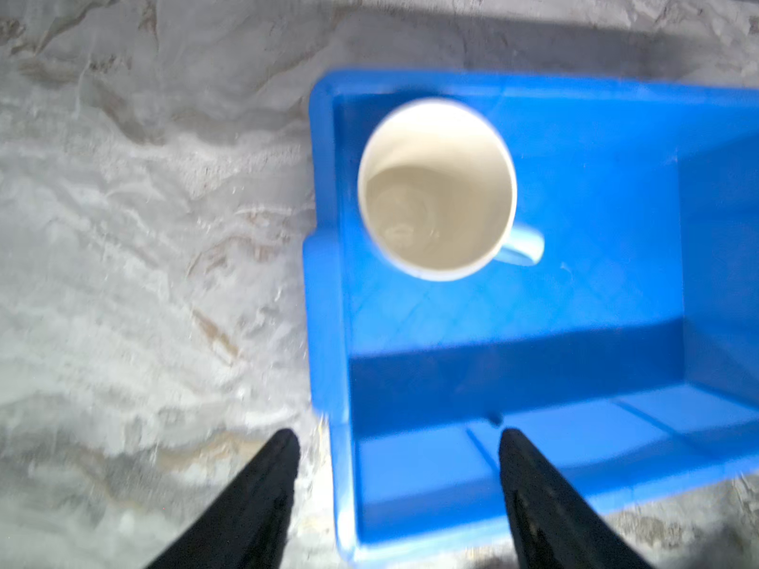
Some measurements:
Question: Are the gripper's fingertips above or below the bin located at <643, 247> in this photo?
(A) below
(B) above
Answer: (A) below

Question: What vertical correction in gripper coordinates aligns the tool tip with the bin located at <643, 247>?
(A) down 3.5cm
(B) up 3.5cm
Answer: (A) down 3.5cm

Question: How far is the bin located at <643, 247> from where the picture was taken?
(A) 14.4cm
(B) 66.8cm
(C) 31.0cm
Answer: (C) 31.0cm

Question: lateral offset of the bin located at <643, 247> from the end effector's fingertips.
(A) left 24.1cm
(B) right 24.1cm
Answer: (B) right 24.1cm

